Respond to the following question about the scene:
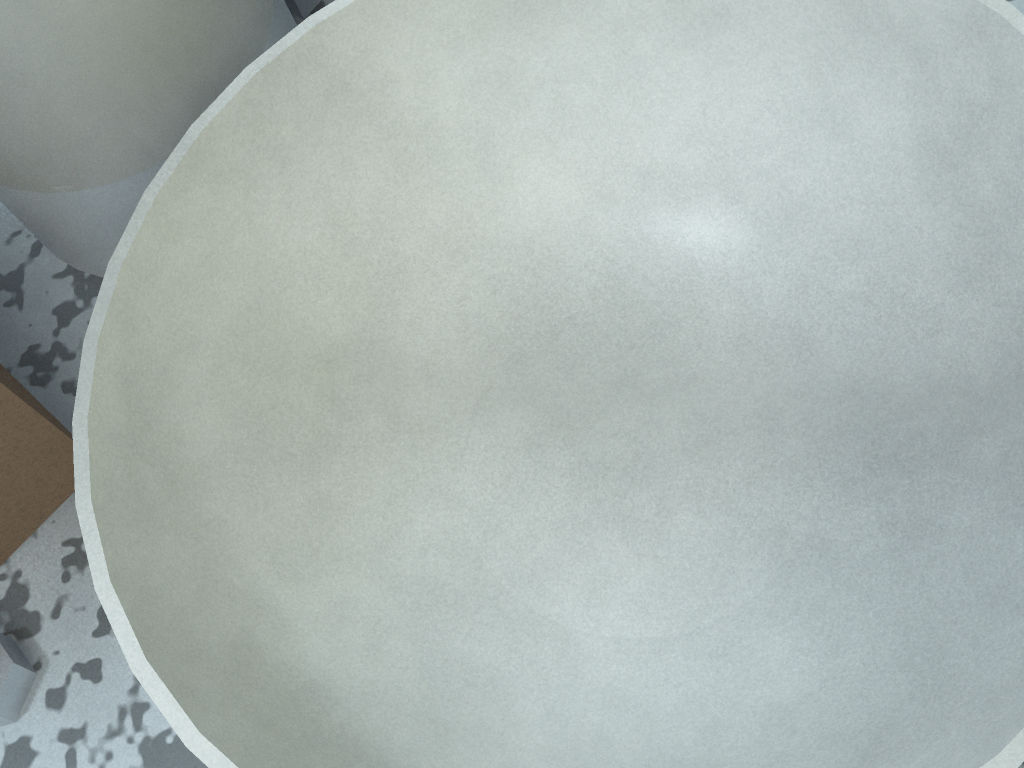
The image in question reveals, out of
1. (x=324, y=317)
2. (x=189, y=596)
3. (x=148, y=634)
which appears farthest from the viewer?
(x=324, y=317)

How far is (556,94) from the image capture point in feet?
0.977

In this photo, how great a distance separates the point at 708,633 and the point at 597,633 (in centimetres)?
2.2

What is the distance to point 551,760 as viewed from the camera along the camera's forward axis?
0.248 m

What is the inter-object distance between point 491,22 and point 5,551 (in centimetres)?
16.4

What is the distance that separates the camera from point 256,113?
27.5 centimetres

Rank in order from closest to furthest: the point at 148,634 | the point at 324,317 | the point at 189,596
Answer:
the point at 148,634
the point at 189,596
the point at 324,317

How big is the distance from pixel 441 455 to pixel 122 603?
0.287 ft

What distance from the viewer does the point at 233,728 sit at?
0.224m

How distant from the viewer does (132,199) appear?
1.008 feet

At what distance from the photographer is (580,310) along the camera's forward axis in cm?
30.3

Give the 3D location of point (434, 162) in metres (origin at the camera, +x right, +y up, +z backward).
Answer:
(-0.018, 0.050, -0.300)

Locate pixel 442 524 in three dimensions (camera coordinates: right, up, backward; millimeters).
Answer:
(-15, -30, -286)

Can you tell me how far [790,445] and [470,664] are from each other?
0.081 meters

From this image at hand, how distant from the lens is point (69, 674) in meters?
0.294

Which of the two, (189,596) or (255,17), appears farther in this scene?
(255,17)

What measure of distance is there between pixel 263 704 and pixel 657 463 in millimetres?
97

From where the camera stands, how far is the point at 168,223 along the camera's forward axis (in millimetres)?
266

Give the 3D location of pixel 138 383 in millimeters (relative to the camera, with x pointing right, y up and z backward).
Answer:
(-73, 0, -259)

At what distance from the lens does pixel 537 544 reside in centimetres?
28.0

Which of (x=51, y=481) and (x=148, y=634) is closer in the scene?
(x=148, y=634)

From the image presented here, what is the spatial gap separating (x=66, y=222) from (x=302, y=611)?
0.118 m
